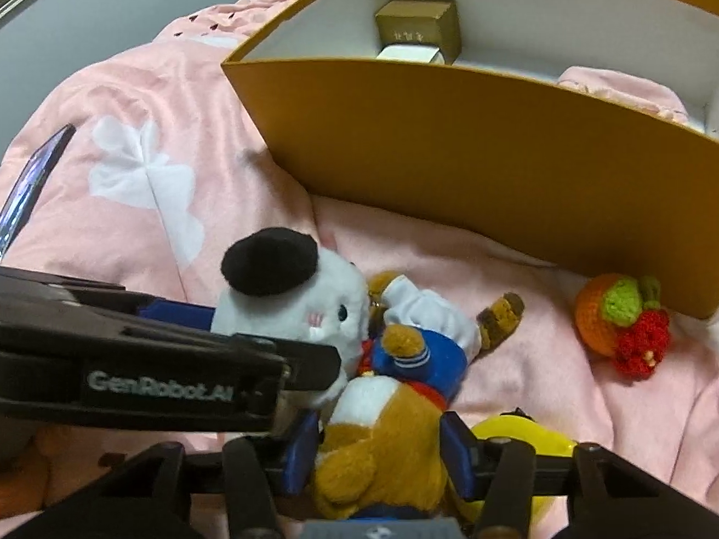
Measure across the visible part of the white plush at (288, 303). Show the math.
Actual span ≈ 6.9 cm
Edges: (226, 251), (359, 361)
Apparent span = √((359 − 226)² + (361 − 251)²) = 173 px
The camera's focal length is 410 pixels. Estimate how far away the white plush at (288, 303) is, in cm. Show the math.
Distance from the camera = focal length × actual span ÷ apparent span = 410 × 6.9 ÷ 173 = 16.4 cm
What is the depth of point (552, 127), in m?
0.14
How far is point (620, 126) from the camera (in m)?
0.12
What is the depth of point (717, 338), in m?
0.17
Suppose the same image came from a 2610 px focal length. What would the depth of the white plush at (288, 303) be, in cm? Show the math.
Distance from the camera = focal length × actual span ÷ apparent span = 2610 × 6.9 ÷ 173 = 104.1 cm
